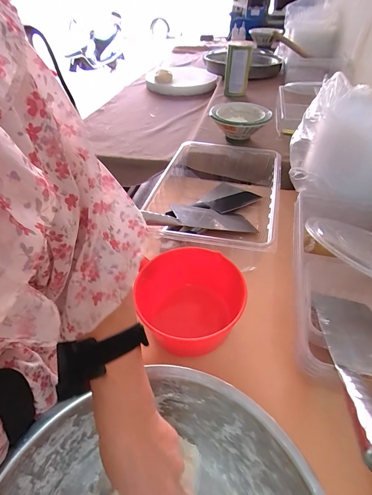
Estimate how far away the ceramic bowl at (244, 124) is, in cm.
85.7
